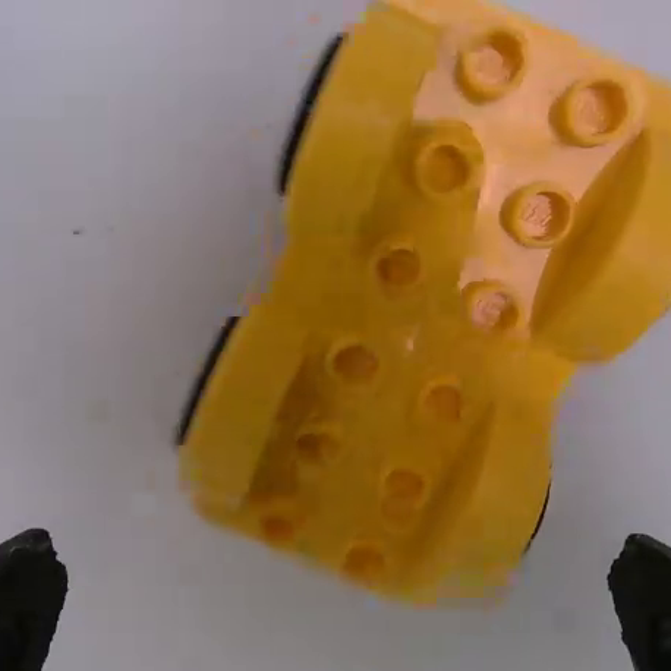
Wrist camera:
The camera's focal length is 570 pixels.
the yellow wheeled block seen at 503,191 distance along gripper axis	1.1 cm.
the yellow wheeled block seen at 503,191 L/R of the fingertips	Right.
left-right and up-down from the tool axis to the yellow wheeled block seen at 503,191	2.3 cm to the right; 5.9 cm up.
